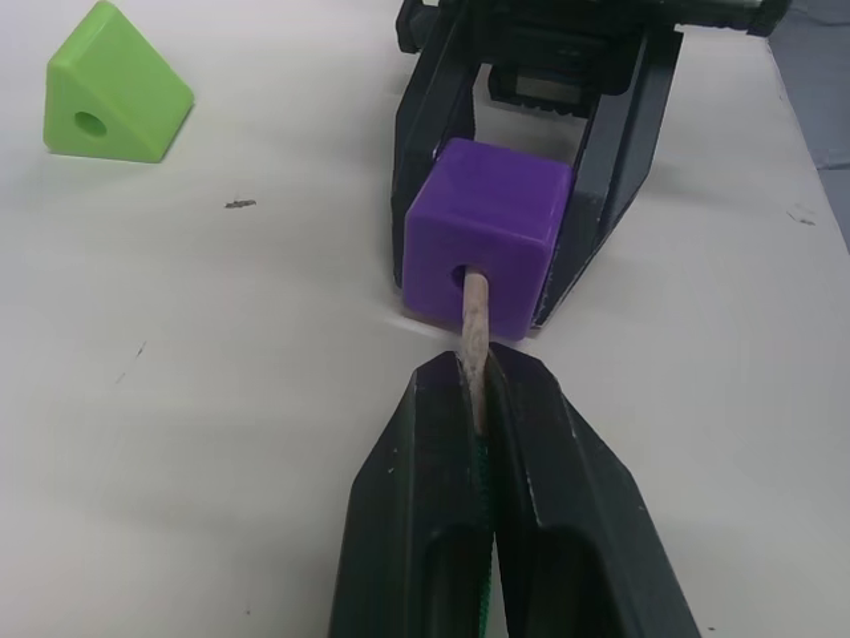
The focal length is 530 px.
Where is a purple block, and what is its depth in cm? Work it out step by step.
Location: (486, 234)
Edges: (406, 219), (551, 255)
Span in the image = √((551 − 406)² + (255 − 219)²) = 149 px
True span ≈ 2.8 cm
Distance = focal length × true span / span in the image = 530 × 2.8 / 149 = 10.0 cm
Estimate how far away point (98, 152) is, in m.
0.136
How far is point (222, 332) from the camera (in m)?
0.109
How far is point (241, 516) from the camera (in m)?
0.089
